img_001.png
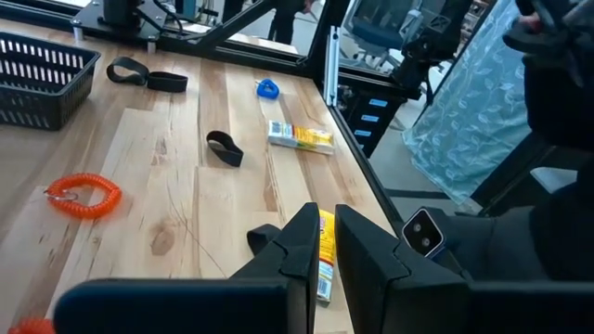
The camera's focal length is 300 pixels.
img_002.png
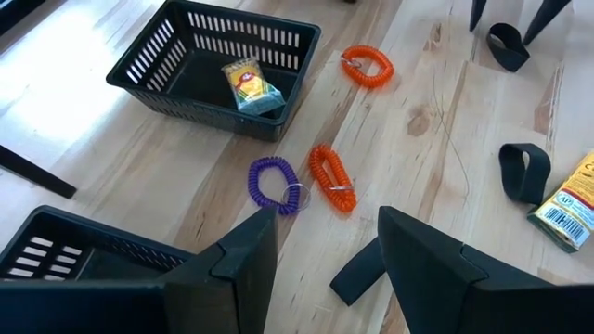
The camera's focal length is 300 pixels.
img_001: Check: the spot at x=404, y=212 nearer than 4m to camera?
yes

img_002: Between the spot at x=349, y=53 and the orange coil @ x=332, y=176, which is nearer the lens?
The closer one is the orange coil @ x=332, y=176.

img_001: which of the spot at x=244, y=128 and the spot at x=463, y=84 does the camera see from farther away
The farther one is the spot at x=463, y=84.

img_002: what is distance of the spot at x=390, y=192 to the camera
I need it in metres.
Somewhere near 0.253m.

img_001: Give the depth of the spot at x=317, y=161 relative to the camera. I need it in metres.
Depth: 0.417m.

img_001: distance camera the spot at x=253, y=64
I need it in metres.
Depth: 0.593m.

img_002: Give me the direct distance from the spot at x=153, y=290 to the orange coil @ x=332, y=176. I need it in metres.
Roughly 0.228m in a straight line.

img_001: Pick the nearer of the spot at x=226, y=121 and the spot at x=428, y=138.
Closer: the spot at x=226, y=121

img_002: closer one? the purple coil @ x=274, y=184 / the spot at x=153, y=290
Closer: the spot at x=153, y=290

